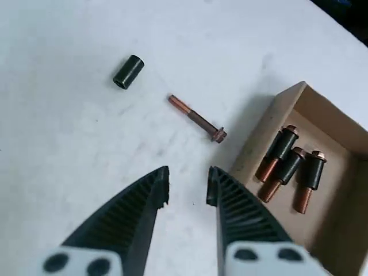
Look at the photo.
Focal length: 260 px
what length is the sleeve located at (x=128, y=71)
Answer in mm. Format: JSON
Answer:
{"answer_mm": 37}
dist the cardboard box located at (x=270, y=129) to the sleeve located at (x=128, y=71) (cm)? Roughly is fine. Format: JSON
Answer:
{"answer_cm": 16}
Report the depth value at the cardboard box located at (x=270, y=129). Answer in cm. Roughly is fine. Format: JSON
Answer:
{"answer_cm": 26}
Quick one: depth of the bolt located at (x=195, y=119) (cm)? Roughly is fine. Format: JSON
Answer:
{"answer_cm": 28}
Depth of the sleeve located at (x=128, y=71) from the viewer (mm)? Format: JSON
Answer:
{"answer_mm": 269}
